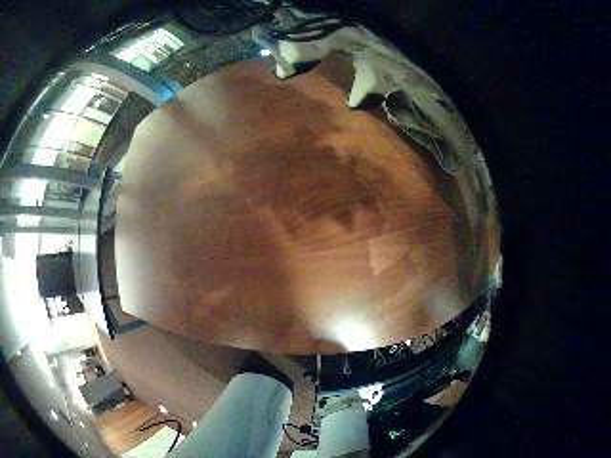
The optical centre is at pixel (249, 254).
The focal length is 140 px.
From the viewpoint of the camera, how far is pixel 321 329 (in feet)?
0.432

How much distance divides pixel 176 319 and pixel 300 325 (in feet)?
0.613

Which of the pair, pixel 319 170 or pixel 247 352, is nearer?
pixel 319 170

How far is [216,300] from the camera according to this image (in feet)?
0.576

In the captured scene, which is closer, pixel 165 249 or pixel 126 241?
pixel 165 249

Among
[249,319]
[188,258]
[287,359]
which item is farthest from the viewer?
[287,359]

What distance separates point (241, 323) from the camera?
0.538 feet

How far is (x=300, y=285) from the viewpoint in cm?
14.0

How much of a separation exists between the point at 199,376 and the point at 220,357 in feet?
1.382

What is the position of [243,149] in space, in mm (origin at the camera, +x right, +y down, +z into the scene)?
(-7, -136, 161)

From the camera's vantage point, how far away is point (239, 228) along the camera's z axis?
163 millimetres

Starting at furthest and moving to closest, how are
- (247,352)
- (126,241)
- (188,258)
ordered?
(247,352) → (126,241) → (188,258)

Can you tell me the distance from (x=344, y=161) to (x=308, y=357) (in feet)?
3.710

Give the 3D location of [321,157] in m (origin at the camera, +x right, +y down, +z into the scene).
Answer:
(0.081, -0.107, 0.129)

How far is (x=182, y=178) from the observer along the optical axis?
0.197m

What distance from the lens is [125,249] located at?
265 millimetres

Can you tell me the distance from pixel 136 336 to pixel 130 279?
148.3 cm

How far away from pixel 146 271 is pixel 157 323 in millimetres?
100

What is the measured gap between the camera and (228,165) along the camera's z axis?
168mm

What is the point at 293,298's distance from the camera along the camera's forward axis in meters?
0.143

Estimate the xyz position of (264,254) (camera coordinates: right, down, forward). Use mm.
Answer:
(17, 1, 154)

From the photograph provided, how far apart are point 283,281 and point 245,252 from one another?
0.173 ft

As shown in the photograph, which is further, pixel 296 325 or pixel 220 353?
pixel 220 353
